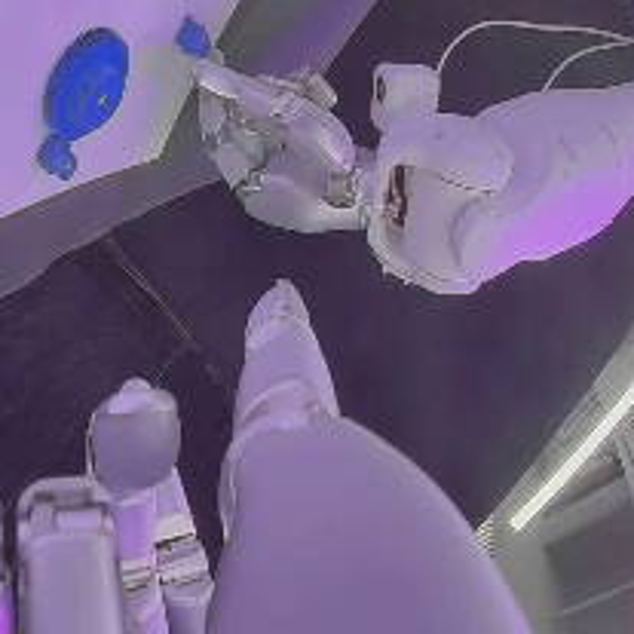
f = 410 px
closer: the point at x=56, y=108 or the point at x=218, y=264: The point at x=56, y=108.
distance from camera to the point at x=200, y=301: 101.4 centimetres.
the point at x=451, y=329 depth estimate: 111.4 centimetres.
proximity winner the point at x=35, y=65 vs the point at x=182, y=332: The point at x=35, y=65.
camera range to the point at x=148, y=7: 23.5 centimetres.
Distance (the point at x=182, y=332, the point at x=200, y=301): 7.7 centimetres.
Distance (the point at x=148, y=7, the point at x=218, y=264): 78.7 centimetres.
